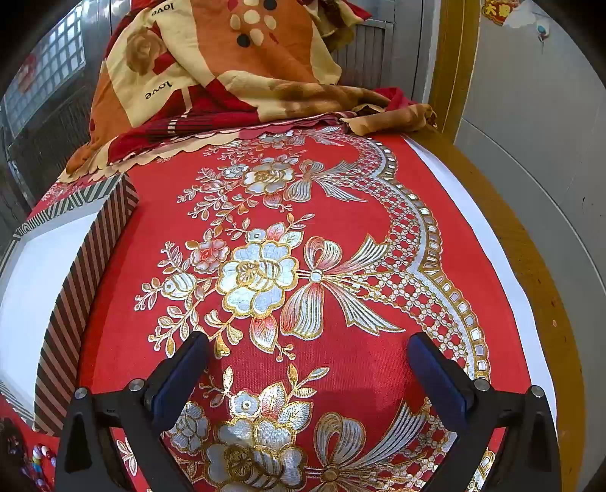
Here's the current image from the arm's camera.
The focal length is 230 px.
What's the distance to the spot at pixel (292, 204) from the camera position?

Approx. 17.7 cm

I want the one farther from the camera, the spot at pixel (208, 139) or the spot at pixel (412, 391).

The spot at pixel (208, 139)

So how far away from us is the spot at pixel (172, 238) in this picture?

Approx. 16.0 cm

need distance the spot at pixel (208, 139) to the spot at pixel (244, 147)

Approx. 7.0 cm

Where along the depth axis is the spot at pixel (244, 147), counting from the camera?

Approx. 24.5 cm

